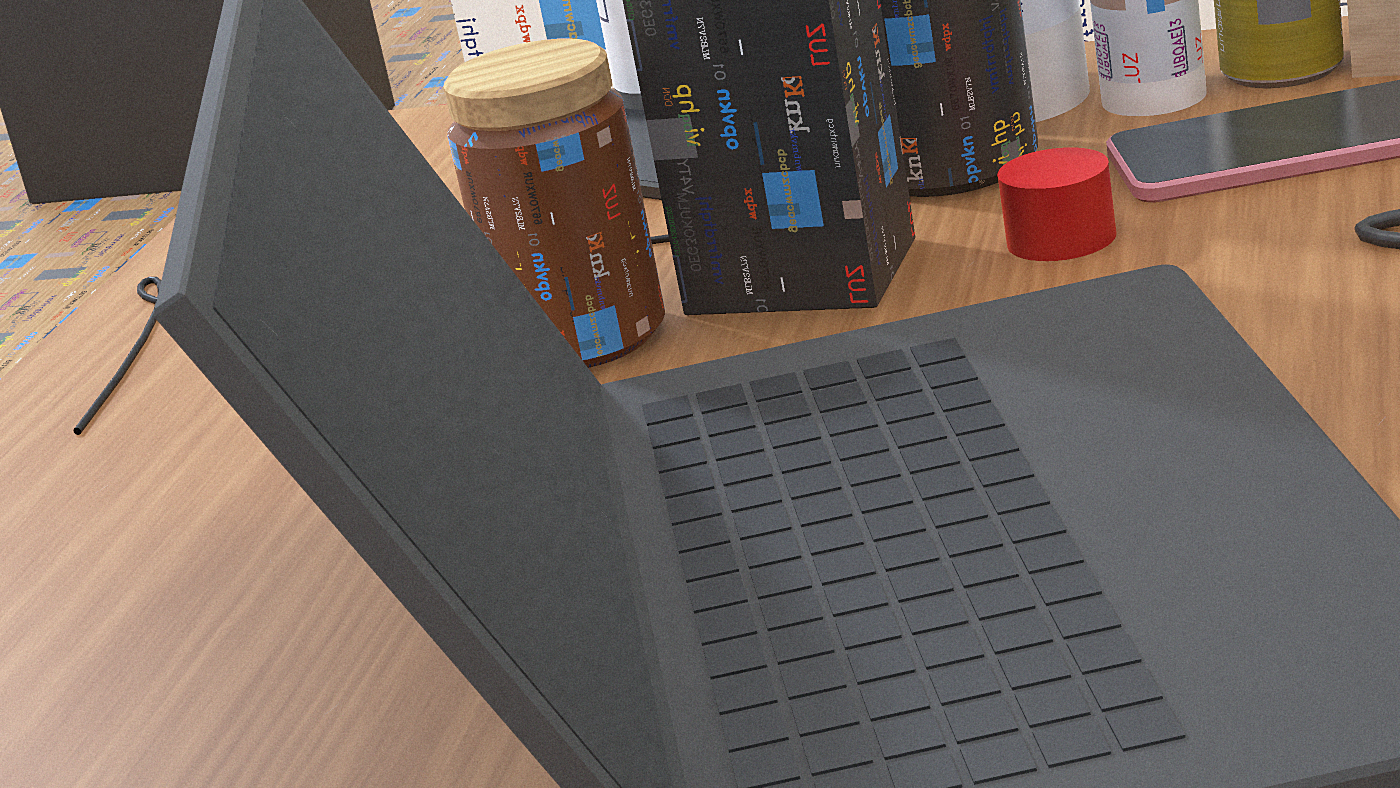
<question>I need the actual distance from the laptop at <788, 496> to the cylinder at <1057, 204>, not the on-screen one. In cm, please. Reply in plain English.</question>
<answer>That's roughly 21.2 cm.</answer>
<question>Checking: how far is point <1224, 314> from my camera right now, in cm? Reply in plain English.</question>
<answer>It's about 85.3 cm away.</answer>
<question>How far away from the viewer does the laptop at <788, 496> sit, in cm? Reply in plain English.</question>
<answer>It's roughly 76.0 cm from the lens.</answer>
<question>I wonder if point <263, 387> is further away from the camera than the cylinder at <1057, 204>.</question>
<answer>no</answer>
